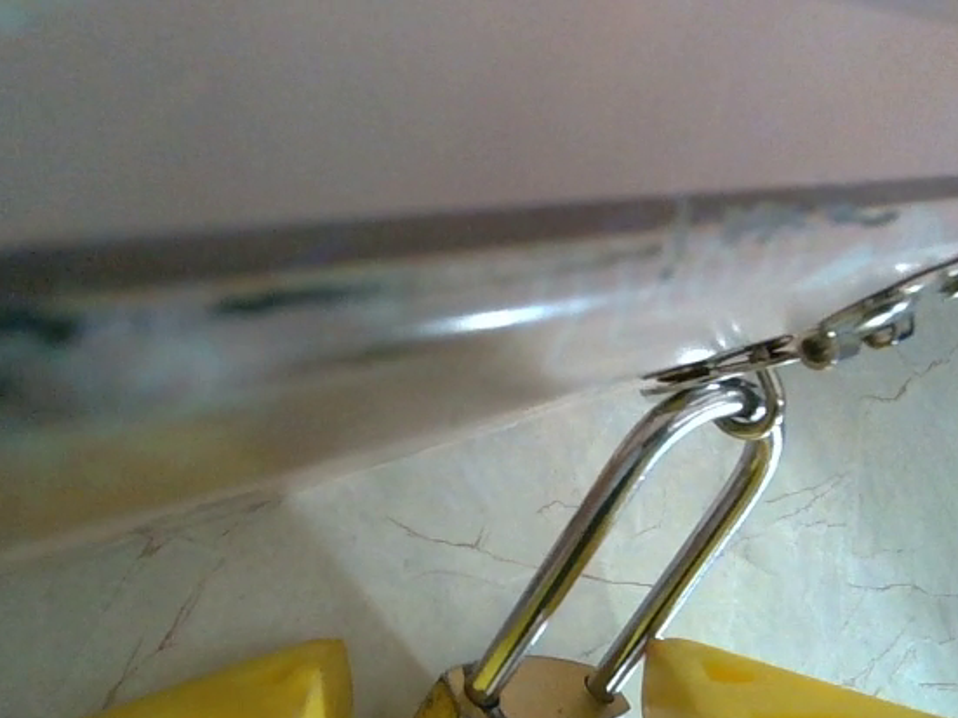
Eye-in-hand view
- left/right shift for the shackle (cm; use signs: + is right): +2.8
